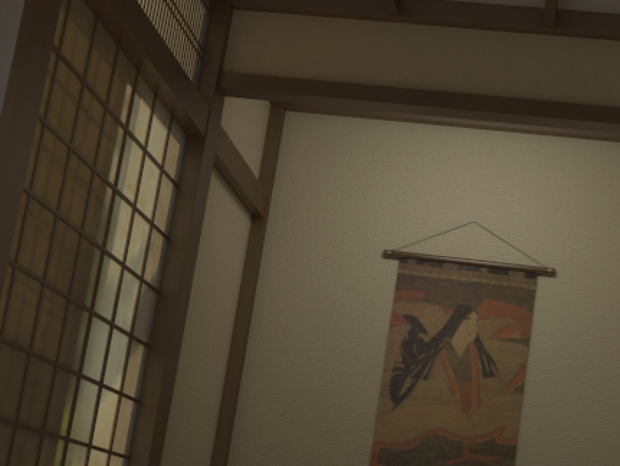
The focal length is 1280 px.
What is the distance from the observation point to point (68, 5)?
4.46m

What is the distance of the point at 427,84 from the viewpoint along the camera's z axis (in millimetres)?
5897

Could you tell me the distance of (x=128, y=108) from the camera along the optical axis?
203 inches

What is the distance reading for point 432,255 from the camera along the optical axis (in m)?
7.05

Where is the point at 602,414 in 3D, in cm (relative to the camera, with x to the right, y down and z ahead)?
(155, 97, 670)

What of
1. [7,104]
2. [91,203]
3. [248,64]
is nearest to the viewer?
[7,104]

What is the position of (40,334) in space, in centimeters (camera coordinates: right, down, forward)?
(-95, 36, 452)

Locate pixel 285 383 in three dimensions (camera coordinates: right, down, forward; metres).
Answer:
(-0.13, 0.83, 7.03)

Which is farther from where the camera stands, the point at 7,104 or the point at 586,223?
the point at 586,223

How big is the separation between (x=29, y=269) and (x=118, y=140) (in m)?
0.89

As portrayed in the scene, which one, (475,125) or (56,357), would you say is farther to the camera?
(475,125)

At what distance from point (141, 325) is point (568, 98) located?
2.17 m

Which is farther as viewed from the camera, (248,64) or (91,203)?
(248,64)

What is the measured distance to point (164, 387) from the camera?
5694mm

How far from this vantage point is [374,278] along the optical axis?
710 cm

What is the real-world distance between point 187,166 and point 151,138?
18.0 inches

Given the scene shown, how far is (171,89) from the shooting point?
17.7 feet

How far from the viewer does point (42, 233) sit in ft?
14.6

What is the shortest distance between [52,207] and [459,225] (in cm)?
314

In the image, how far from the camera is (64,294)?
4.67 metres

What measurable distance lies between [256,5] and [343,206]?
1.55 m

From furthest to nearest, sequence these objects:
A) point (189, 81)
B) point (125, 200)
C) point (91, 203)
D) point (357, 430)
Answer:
point (357, 430)
point (189, 81)
point (125, 200)
point (91, 203)

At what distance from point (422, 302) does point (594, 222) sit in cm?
105
